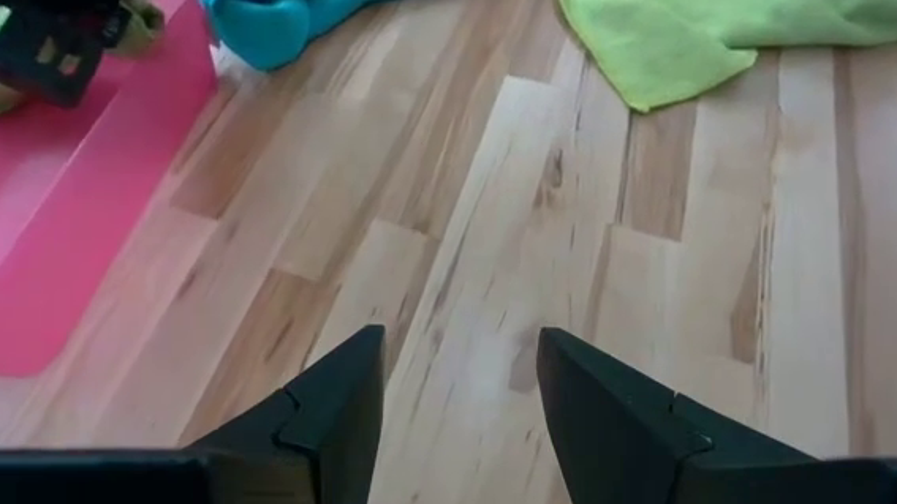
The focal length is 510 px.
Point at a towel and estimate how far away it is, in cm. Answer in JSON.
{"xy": [671, 29], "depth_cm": 34.8}
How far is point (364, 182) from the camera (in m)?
0.312
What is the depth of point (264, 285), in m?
0.281
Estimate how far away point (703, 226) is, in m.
0.295
